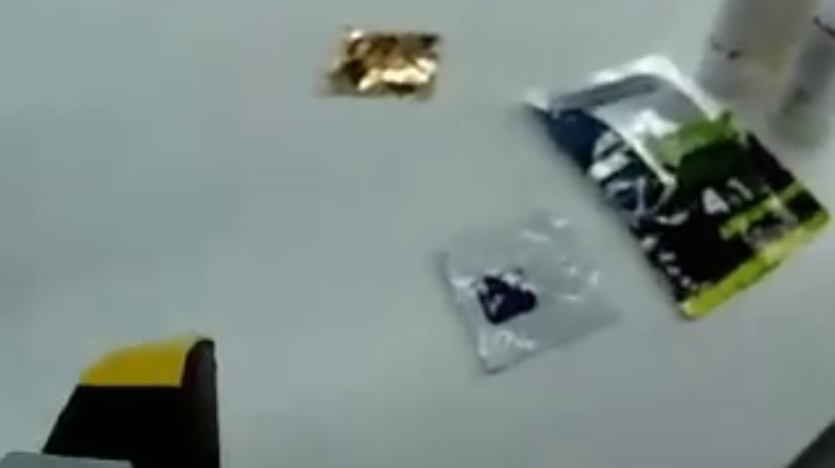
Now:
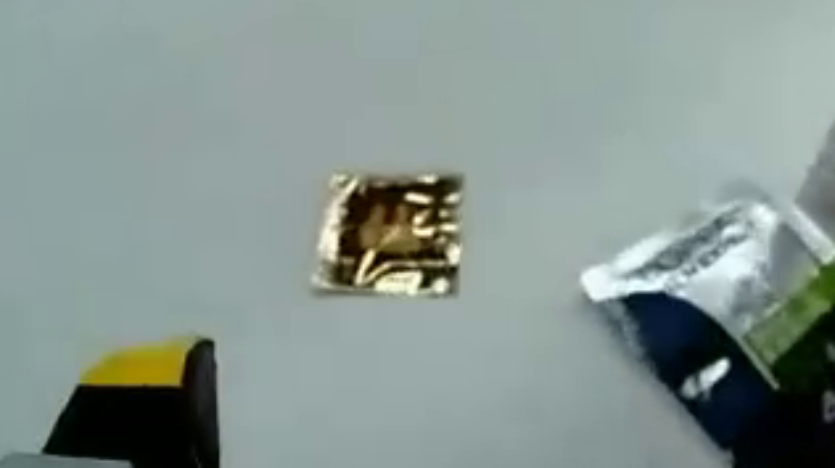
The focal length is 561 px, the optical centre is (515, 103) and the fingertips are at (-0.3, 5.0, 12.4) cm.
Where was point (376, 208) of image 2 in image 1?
[376, 49]
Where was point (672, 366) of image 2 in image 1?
[585, 153]
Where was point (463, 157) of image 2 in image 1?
[445, 27]
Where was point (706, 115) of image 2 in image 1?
[631, 23]
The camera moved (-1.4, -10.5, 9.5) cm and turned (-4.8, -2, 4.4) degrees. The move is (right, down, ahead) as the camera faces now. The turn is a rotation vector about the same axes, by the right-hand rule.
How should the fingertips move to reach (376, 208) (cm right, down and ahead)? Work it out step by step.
Same point in image 1: (376, 49)
Lens distortion: small
With the camera's turn undone = (376, 49) rotated by (4.8, 2, -4.4) degrees = (390, 12)
Shift in y = 12 - 208 = -196 px
Pixels from centre = 12 - 103 = -91 px
Depth = (focal length · move down - pixels from centre · move ahead) / shift = (561 · (-10.5) - (-91) · 9.5) / (-196) = (-5890.5 - (-864.5)) / (-196) = -5026 / (-196) = 25.6 cm
Right of the camera ≈ -6.6 cm
Down from the camera ≈ 5.0 cm
From the fingertips = (right, down, depth) - fingertips = (-6.6, 5.0, 25.6) - (-0.3, 5.0, 12.4) = (-6.3, 0.0, 13.2) cm
Would closing now pinch that exact spot? no
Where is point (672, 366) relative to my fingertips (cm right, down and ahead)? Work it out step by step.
Same point in image 1: (585, 153)
Lens distortion: too large to triangulate
Depth ≈ 19.8 cm
Right of the camera ≈ 6.2 cm
Down from the camera ≈ 10.3 cm
From the fingertips = (right, down, depth) - fingertips = (6.2, 10.3, 19.8) - (-0.3, 5.0, 12.4) = (6.5, 5.3, 7.4) cm
Would closing now pinch that exact spot? no
